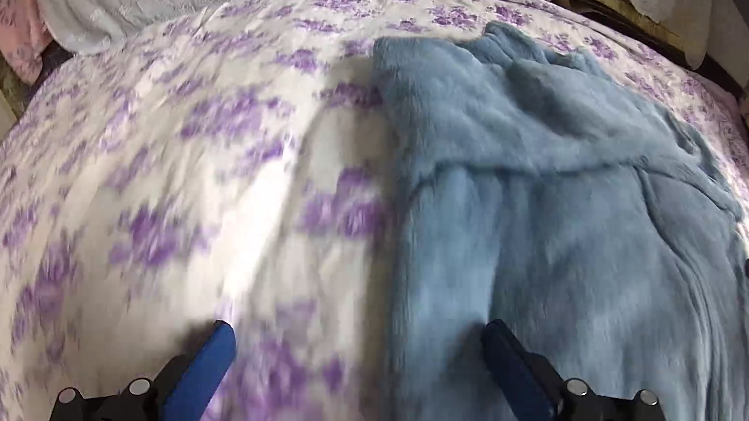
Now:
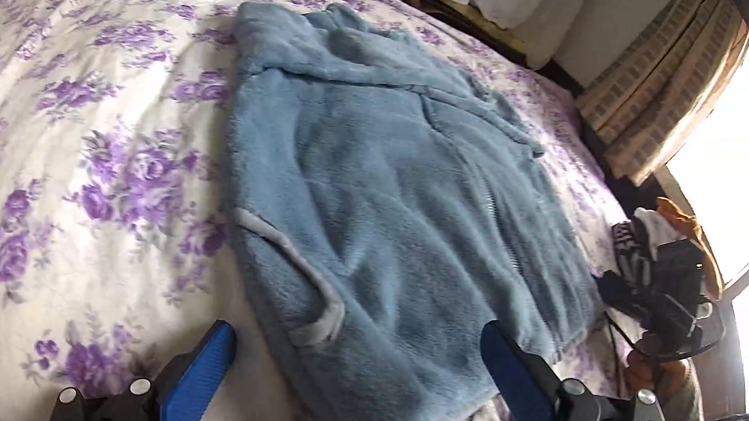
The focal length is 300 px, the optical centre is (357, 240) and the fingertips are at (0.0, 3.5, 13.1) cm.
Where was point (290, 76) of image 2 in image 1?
[477, 176]
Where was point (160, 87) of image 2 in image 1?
[279, 207]
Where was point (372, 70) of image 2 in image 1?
[585, 147]
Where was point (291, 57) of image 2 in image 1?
[477, 146]
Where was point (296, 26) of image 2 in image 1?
[461, 69]
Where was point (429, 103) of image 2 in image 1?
[647, 182]
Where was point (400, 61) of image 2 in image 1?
[608, 116]
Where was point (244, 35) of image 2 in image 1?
[393, 100]
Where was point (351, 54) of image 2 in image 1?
[545, 108]
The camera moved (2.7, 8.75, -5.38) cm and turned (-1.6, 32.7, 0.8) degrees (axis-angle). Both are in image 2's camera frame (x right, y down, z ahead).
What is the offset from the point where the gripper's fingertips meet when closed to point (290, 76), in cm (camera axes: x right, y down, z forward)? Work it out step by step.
In image 1: (477, 176)
Lens distortion: too large to triangulate
Depth by eye ≈ 19.4 cm
Right of the camera ≈ -4.9 cm
Down from the camera ≈ -12.2 cm
Offset = (right, down, depth) − fingertips = (-4.9, -12.2, 19.4) − (0.0, 3.5, 13.1) = (-4.9, -15.7, 6.3) cm
Would the fingertips close on that exact spot? no
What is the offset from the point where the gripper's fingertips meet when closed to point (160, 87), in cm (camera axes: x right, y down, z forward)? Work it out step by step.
In image 1: (279, 207)
Lens distortion: too large to triangulate
Depth by eye ≈ 14.9 cm
Right of the camera ≈ -13.2 cm
Down from the camera ≈ -10.3 cm
Offset = (right, down, depth) − fingertips = (-13.2, -10.3, 14.9) − (0.0, 3.5, 13.1) = (-13.2, -13.8, 1.8) cm
Would the fingertips close on that exact spot? no
